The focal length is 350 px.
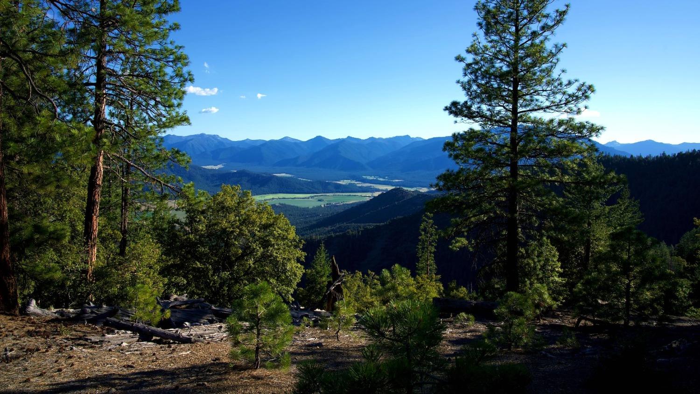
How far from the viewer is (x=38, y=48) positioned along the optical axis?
26.9 feet

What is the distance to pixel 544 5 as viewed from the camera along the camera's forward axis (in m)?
11.4

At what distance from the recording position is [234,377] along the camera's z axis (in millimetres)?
6027

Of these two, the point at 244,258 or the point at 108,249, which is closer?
the point at 108,249

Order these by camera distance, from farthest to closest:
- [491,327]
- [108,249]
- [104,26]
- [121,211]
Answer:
[121,211]
[108,249]
[104,26]
[491,327]

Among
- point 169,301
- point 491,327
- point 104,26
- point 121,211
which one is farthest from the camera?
point 121,211

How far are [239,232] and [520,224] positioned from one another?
44.1 ft

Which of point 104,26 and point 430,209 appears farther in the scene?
point 430,209

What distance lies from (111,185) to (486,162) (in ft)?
52.1

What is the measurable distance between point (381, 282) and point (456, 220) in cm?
392

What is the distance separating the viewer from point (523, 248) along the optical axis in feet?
54.1

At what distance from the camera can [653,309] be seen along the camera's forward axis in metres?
8.65

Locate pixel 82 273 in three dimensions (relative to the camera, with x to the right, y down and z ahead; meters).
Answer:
(-8.25, 2.36, 10.72)

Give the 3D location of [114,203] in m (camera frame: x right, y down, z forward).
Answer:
(-12.04, 0.33, 17.73)

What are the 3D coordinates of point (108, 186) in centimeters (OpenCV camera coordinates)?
(-1134, -50, 1628)

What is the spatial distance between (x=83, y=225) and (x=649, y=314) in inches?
743

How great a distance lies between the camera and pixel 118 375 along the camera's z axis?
588 cm

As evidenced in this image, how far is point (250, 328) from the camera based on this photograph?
5.91 metres

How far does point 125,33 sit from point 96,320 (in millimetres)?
7520

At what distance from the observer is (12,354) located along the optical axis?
6.35 meters

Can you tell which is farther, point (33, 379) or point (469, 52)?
point (469, 52)

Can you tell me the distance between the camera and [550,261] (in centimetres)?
1557

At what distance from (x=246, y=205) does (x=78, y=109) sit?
1060 cm
